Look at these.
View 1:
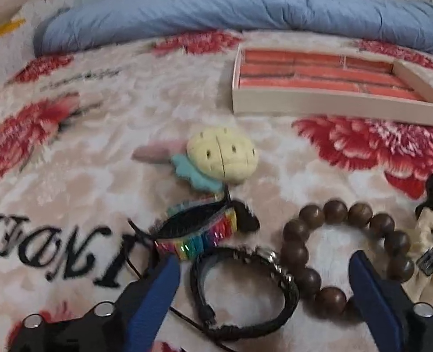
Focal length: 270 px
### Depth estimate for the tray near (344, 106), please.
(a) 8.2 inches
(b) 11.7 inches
b

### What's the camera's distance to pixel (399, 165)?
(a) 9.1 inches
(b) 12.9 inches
a

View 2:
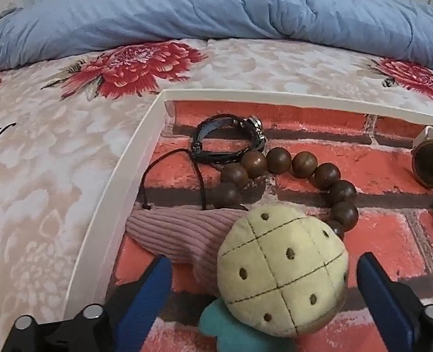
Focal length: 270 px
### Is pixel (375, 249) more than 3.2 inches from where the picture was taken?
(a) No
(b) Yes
b

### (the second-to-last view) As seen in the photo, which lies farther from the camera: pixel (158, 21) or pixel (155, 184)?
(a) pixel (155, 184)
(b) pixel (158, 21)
b

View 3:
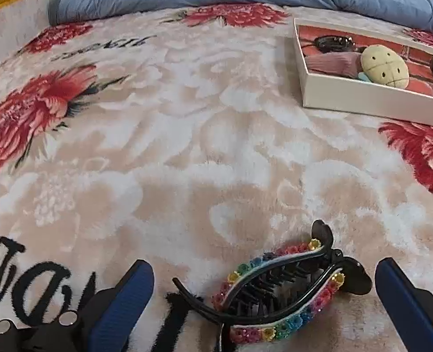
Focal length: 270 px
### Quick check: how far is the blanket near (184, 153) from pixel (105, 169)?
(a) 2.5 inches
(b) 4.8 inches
a

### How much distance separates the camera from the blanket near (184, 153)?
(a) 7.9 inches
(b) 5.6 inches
a

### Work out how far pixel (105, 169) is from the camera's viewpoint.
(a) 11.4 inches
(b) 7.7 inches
b

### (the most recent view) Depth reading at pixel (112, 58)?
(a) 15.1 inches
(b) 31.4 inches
a

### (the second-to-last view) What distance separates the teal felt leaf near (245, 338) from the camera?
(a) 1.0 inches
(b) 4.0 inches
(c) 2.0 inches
b

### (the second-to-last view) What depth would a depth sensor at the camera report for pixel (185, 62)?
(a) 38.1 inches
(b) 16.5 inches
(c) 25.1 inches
b

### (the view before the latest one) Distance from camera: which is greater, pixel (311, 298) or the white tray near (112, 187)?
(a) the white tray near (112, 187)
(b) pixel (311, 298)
a

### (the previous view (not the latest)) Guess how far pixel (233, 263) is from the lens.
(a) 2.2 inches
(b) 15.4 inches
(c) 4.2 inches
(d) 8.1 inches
c

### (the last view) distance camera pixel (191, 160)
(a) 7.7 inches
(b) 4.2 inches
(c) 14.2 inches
a

